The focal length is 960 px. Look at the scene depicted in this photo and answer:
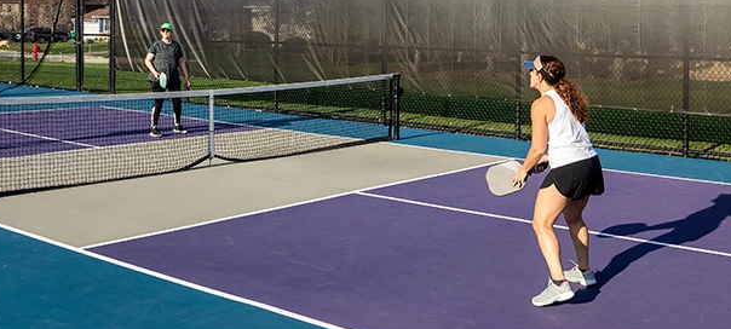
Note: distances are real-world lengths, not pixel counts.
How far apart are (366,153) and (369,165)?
3.82ft

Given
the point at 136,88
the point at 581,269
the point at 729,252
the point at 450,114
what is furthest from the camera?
the point at 136,88

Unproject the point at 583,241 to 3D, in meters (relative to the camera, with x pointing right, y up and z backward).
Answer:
(1.65, -0.58, -7.28)

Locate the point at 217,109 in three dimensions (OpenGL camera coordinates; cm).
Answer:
(-313, 116, -2028)

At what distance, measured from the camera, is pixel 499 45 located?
625 inches

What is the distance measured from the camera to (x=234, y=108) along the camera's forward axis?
20.4 m

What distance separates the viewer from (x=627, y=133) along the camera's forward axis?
1676 centimetres

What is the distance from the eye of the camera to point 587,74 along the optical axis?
49.4 feet

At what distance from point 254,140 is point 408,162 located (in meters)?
3.03

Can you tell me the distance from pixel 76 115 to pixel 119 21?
401 cm

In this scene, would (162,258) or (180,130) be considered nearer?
(162,258)

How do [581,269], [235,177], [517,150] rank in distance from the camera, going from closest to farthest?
1. [581,269]
2. [235,177]
3. [517,150]

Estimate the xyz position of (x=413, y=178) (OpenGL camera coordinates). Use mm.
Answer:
(610, -178, -12304)

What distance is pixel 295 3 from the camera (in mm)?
18533

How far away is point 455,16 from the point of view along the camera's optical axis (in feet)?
53.8

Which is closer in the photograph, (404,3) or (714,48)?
(714,48)

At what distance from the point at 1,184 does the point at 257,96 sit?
10.1m

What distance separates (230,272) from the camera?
25.5 feet

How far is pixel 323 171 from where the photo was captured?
1266cm

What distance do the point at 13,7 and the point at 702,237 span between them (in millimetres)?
61282

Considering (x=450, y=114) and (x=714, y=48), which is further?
(x=450, y=114)

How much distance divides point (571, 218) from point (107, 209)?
5098 mm

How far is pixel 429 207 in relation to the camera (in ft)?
34.5
